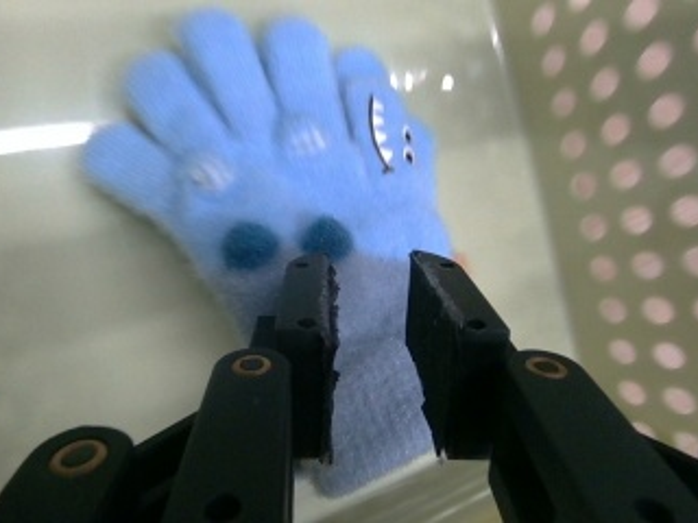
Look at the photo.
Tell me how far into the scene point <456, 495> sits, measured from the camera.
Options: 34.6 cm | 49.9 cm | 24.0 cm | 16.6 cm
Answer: 16.6 cm
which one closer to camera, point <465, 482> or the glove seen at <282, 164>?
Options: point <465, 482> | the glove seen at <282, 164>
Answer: the glove seen at <282, 164>
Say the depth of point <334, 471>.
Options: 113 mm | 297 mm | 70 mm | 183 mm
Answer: 113 mm
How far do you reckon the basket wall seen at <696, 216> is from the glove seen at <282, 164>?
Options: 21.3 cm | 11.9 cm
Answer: 11.9 cm
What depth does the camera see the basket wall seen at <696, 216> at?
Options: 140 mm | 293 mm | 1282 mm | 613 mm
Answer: 140 mm
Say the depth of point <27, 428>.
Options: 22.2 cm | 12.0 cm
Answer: 12.0 cm
